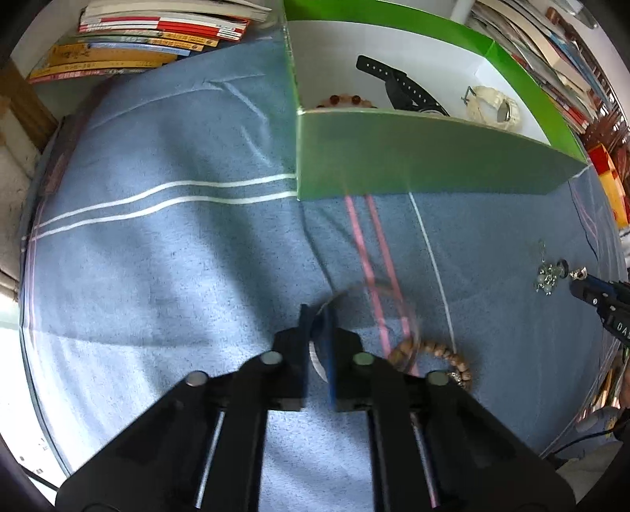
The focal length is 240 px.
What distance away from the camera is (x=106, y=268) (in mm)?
128

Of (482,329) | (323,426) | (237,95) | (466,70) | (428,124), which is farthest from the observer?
(466,70)

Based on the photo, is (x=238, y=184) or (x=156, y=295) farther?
(x=238, y=184)

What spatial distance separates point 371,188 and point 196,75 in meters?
0.214

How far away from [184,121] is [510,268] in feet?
0.962

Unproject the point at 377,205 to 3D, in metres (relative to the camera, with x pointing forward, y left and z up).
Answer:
(0.151, -0.040, 0.029)

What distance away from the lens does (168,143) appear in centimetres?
15.4

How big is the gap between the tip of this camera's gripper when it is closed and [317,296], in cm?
1.0

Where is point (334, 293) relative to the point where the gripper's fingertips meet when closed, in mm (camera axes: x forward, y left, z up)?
(4, -11, 11)

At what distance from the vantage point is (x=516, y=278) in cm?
14.3

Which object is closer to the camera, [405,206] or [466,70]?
[405,206]

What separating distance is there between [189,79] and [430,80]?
10.18 inches

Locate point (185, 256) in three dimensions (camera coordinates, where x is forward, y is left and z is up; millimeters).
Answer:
(132, 78, -3)

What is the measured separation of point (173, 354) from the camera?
4.62 inches

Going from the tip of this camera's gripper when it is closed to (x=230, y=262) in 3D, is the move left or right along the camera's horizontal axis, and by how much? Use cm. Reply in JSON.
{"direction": "left", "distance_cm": 4.8}

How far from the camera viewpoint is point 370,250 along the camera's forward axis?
0.467 feet

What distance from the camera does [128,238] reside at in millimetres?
135

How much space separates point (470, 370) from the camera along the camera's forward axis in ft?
0.403

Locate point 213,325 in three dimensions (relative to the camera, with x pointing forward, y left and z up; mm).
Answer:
(124, 57, -42)

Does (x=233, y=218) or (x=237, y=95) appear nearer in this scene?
(x=233, y=218)

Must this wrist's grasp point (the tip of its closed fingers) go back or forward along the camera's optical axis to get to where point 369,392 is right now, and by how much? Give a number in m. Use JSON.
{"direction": "back", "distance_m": 0.065}

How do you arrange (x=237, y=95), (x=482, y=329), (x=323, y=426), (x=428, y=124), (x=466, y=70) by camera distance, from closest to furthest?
1. (x=428, y=124)
2. (x=323, y=426)
3. (x=482, y=329)
4. (x=237, y=95)
5. (x=466, y=70)

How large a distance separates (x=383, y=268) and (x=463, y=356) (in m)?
0.083

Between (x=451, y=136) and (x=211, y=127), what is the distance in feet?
0.549

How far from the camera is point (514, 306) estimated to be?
13.6 cm

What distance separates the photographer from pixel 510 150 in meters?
0.099

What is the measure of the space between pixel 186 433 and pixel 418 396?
0.231 feet
